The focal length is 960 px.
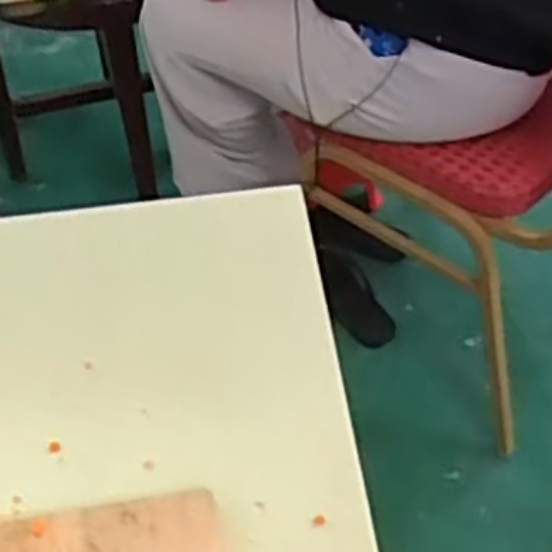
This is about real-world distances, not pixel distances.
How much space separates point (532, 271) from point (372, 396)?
1.122 feet

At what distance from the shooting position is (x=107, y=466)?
627mm

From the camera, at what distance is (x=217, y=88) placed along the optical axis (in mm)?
1361

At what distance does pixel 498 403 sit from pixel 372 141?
0.44m

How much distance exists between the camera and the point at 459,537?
1.34m

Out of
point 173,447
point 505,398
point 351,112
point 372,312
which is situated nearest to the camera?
point 173,447

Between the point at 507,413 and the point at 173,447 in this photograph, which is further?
the point at 507,413

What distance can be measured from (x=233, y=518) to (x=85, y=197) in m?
1.41

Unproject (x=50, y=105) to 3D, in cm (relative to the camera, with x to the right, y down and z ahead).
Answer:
(-43.3, -32.8, 182.5)

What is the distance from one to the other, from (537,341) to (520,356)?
0.05 metres

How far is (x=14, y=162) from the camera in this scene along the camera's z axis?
6.132 feet

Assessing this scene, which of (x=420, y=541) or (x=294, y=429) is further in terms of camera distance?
(x=420, y=541)

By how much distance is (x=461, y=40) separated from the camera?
3.710 feet

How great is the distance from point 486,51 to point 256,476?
706mm

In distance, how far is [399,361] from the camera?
1.56 meters

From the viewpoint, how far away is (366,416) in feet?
4.87

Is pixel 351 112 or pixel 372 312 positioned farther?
pixel 372 312

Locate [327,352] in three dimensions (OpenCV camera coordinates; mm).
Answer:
(36, 53, 682)

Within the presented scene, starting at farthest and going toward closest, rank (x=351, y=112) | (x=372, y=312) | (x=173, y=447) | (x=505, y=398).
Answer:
(x=372, y=312), (x=505, y=398), (x=351, y=112), (x=173, y=447)

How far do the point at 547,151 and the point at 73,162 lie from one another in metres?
1.00

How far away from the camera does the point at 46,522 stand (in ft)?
1.90

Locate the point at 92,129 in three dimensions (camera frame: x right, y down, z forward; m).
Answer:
(-0.359, -0.288, 1.867)

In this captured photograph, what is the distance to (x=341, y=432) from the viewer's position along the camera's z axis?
627mm
